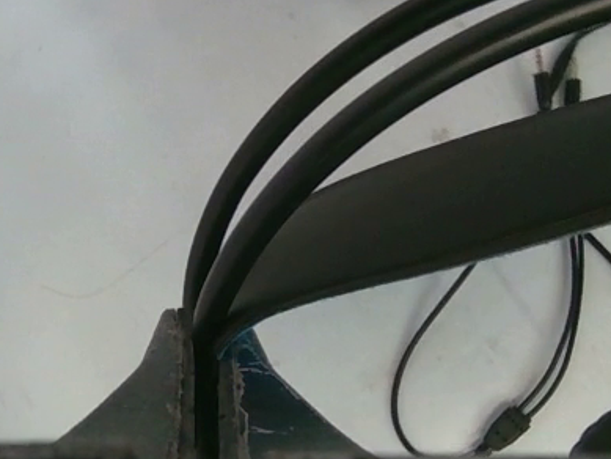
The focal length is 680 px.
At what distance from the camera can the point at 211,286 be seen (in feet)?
0.38

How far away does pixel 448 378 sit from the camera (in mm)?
397

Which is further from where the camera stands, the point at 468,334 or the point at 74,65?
the point at 74,65

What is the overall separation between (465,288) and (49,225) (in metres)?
0.27

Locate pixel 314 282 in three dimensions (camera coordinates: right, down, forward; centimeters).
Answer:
(0.1, 0.9, 11.2)

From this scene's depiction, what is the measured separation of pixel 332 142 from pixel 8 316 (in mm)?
391

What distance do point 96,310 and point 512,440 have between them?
0.862 ft

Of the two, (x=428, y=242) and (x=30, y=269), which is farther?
(x=30, y=269)

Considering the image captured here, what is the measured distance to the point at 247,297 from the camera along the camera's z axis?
0.11 m

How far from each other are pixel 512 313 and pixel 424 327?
0.161 feet

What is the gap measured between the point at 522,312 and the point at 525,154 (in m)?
0.29

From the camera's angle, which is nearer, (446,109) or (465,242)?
(465,242)

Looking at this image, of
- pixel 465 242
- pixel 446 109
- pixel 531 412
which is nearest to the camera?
pixel 465 242

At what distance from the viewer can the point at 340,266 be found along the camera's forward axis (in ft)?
0.37

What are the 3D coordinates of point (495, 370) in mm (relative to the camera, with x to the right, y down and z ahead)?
(106, 80, 395)

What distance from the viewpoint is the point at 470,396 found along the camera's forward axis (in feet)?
1.29

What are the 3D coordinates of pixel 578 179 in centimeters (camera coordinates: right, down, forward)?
(4.2, -0.8, 11.2)

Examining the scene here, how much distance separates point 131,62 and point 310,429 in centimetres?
41.5

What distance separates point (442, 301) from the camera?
1.320 feet

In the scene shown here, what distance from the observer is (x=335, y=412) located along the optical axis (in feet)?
1.32

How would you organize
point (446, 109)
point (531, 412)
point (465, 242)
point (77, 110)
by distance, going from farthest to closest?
point (77, 110) > point (446, 109) > point (531, 412) > point (465, 242)

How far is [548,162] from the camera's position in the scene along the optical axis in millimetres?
118

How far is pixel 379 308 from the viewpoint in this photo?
408 millimetres
